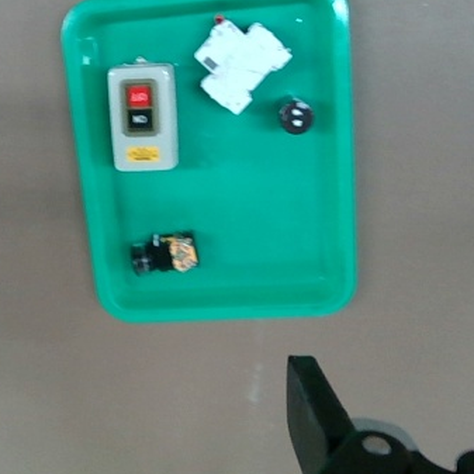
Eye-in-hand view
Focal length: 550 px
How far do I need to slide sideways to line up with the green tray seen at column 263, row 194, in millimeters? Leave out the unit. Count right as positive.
112
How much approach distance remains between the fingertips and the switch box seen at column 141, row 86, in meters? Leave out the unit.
0.342
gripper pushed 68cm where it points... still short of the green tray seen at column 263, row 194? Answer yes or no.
no
